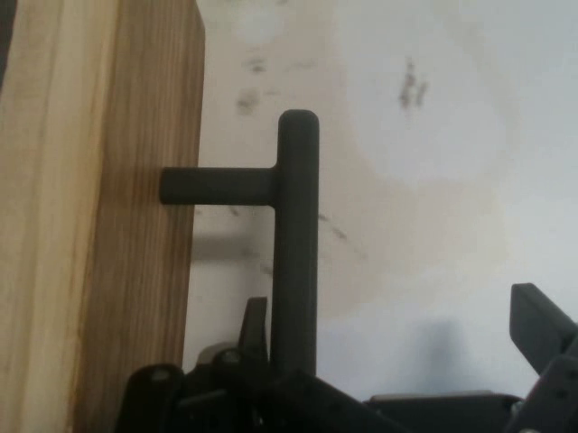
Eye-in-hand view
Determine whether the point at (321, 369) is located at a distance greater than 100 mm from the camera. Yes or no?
Yes
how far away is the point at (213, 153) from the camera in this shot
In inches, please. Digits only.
10.5
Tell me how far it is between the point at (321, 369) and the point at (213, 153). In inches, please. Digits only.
4.5
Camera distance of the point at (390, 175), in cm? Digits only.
25.9
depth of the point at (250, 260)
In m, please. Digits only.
0.253
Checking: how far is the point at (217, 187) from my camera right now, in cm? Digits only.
19.4
